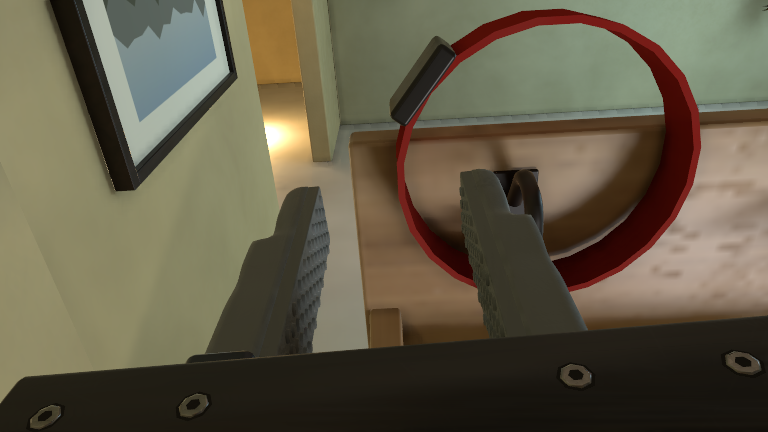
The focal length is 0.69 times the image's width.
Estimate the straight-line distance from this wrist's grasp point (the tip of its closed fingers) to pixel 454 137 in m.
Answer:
0.100

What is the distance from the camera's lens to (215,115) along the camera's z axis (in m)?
1.194

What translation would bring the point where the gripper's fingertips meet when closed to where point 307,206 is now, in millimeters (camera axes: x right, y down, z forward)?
(-24, 0, -15)

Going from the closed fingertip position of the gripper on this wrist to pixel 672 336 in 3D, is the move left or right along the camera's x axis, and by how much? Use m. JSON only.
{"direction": "right", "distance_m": 0.037}

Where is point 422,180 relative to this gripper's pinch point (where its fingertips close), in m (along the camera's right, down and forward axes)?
(0.016, -0.015, 0.098)

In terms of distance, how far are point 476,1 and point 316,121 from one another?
4.270 feet

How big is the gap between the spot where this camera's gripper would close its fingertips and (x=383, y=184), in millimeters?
100

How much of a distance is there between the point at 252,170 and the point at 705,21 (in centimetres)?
333.2

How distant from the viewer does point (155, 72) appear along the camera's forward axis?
0.864 meters

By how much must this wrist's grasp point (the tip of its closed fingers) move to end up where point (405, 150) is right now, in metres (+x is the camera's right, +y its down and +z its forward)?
(0.006, -0.025, 0.063)

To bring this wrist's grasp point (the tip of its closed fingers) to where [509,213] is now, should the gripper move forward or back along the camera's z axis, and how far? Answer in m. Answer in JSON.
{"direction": "back", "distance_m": 0.032}

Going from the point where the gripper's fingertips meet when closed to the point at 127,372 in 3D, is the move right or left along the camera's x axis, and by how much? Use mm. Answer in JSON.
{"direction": "left", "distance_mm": 41}

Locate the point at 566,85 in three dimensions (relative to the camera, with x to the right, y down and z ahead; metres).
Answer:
(1.248, -0.892, 3.652)

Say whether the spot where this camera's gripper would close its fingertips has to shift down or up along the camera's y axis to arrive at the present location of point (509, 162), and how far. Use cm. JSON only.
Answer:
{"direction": "up", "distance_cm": 2.3}

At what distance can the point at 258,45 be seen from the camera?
472.6cm

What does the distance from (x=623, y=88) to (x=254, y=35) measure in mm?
3044

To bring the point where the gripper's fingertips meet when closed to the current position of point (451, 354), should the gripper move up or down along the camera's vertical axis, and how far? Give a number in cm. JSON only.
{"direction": "down", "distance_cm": 2.2}

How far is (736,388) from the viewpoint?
0.064 metres

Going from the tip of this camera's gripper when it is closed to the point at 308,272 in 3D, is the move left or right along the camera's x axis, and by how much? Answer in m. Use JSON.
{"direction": "left", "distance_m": 0.021}

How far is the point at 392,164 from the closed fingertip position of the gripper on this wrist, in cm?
9.7
